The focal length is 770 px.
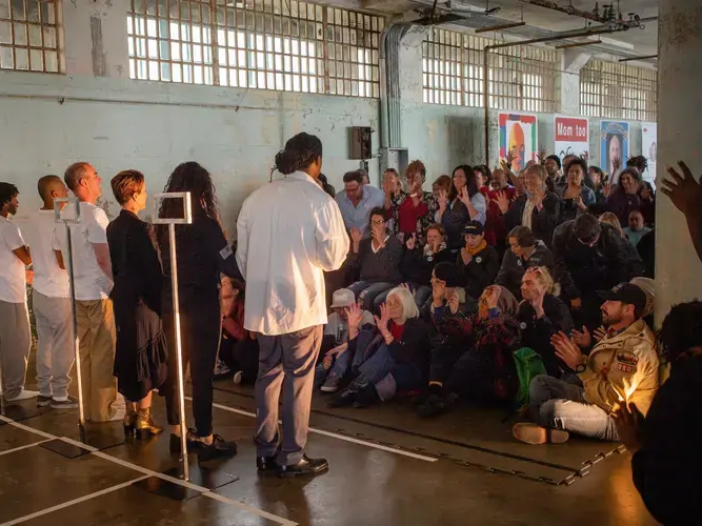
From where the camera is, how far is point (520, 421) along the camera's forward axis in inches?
191

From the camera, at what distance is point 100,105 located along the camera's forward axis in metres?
7.71

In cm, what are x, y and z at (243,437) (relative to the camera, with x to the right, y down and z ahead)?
(-67, 109, 480)

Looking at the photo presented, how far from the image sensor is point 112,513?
12.1ft

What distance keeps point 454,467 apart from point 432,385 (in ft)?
3.81

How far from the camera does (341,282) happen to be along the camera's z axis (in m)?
7.10

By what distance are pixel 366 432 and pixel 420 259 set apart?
214cm

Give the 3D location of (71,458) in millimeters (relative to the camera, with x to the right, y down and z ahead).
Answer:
(-1652, 1152, 4465)

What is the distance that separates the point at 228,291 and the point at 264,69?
13.9ft

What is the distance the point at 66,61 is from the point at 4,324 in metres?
3.11

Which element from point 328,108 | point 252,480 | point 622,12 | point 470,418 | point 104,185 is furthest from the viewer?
point 622,12

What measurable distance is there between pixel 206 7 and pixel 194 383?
19.0ft

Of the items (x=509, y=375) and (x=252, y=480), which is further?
(x=509, y=375)

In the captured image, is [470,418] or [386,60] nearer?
[470,418]

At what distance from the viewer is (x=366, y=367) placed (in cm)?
552

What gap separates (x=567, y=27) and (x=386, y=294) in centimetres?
894

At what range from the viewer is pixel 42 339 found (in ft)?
18.3

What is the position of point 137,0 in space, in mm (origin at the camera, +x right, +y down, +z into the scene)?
(-2270, -2790, 8072)

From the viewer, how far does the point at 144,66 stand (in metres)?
8.22

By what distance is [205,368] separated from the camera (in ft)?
14.0

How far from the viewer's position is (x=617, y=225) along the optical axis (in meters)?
6.11

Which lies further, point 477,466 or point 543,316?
point 543,316

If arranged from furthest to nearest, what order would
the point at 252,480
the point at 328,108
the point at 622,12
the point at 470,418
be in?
the point at 622,12, the point at 328,108, the point at 470,418, the point at 252,480
